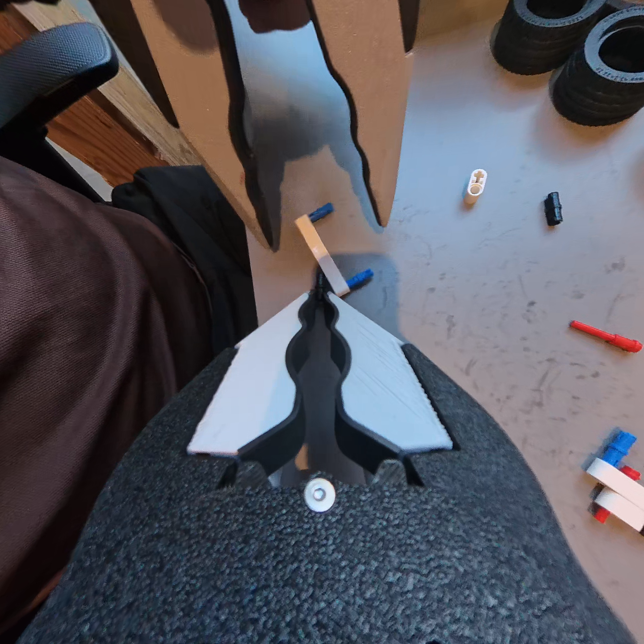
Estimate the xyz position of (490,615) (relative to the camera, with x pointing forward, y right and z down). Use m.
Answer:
(0.038, 0.024, 0.042)

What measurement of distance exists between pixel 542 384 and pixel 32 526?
0.274 m

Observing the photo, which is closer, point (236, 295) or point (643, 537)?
point (643, 537)

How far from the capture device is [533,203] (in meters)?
0.143

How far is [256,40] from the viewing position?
7.84 inches

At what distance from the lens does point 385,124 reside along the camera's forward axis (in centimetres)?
10.3

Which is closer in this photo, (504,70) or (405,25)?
(405,25)

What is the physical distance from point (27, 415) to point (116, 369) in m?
0.045

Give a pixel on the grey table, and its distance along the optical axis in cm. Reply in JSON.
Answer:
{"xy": [488, 278], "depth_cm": 14.1}

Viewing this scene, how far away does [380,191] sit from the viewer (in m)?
0.121

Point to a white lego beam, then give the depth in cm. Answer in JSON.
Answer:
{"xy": [322, 256], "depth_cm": 15.9}

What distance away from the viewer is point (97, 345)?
17.6cm

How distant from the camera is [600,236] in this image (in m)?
0.134

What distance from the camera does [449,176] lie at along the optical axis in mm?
154

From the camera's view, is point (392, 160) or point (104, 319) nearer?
point (392, 160)

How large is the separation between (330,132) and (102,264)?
0.599 ft

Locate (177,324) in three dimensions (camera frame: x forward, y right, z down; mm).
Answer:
(234, -125, 2)

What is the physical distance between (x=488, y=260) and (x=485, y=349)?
0.154ft

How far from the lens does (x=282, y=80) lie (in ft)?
0.618
